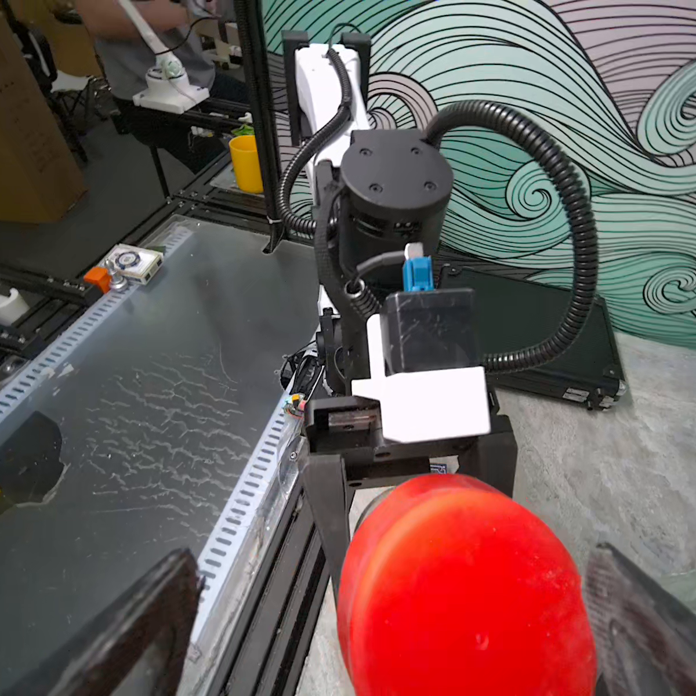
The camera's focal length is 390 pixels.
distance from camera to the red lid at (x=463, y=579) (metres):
0.093
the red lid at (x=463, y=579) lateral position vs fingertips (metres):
right 0.019
